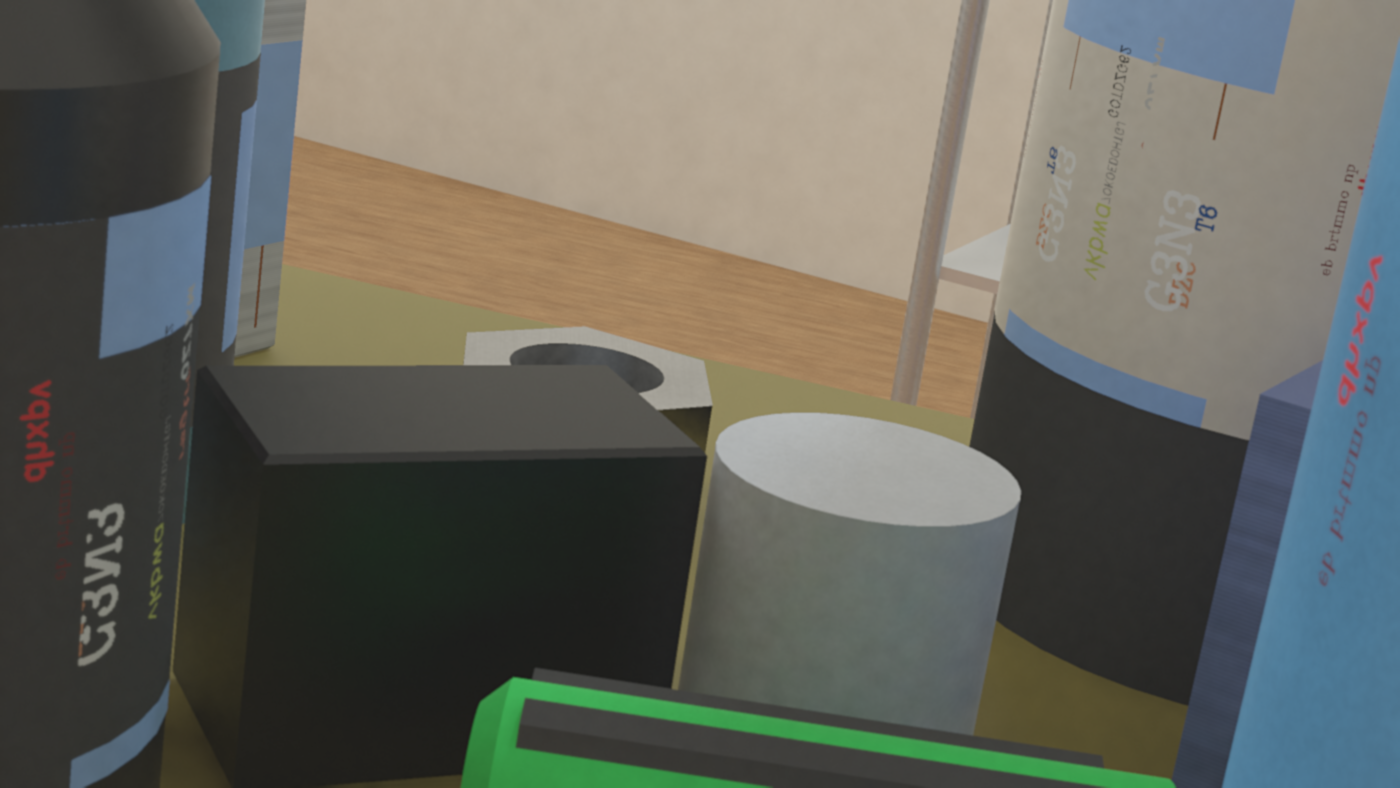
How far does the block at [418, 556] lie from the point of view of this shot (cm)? The distance between the lens and the block at [418, 556] is 27.4 cm.
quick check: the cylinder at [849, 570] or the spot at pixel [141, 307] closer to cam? Of the spot at pixel [141, 307] and the cylinder at [849, 570], the one nearer the lens is the spot at pixel [141, 307].
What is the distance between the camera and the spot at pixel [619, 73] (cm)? The distance from the camera to the spot at pixel [619, 73] is 401.7 cm.
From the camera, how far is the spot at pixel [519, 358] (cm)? The camera is separated from the spot at pixel [519, 358] by 38.2 cm.
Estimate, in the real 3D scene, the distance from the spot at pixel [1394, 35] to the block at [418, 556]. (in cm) A straight line from the spot at pixel [1394, 35] to the block at [418, 556] would be 14.0 cm long.
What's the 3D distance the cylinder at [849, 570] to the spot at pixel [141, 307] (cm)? The straight-line distance between the cylinder at [849, 570] and the spot at pixel [141, 307] is 8.7 cm.
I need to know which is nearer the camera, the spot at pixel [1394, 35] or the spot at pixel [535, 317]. Of the spot at pixel [1394, 35] and the spot at pixel [535, 317], the one in front from the camera's view is the spot at pixel [1394, 35].
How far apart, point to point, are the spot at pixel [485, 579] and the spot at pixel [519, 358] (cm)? distance from the spot at pixel [485, 579] to the spot at pixel [519, 358] is roughly 10.7 cm
